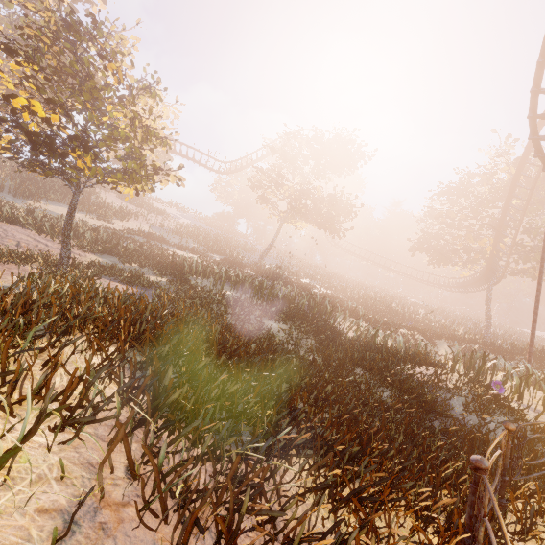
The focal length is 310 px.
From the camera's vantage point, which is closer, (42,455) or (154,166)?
(42,455)

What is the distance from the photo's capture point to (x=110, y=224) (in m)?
27.2

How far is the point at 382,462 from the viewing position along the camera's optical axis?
4185 millimetres

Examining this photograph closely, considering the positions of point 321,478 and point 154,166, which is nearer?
point 321,478

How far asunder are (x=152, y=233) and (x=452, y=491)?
29.6m

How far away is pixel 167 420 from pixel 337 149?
29.0m

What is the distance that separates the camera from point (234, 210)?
62137mm

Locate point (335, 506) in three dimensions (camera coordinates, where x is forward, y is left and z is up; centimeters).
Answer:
(270, -55, -202)

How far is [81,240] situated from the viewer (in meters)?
14.8

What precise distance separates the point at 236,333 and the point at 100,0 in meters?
31.6

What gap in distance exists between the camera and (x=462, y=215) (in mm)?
30237

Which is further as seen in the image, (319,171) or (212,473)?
(319,171)

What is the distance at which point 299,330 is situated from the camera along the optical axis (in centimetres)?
1110

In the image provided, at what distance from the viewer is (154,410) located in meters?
2.44

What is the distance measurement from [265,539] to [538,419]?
956 cm

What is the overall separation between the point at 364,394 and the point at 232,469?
5386mm

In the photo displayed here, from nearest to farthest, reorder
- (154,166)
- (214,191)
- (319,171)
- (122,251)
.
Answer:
1. (154,166)
2. (122,251)
3. (319,171)
4. (214,191)

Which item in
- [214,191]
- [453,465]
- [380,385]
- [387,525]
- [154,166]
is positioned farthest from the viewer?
[214,191]

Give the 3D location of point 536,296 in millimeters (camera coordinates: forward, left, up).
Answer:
(12866, -11148, -1008)

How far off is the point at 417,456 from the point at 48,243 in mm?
14701

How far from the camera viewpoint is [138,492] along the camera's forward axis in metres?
1.91

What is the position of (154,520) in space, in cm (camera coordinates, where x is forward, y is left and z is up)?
(181, 68, -142)

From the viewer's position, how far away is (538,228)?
2562cm
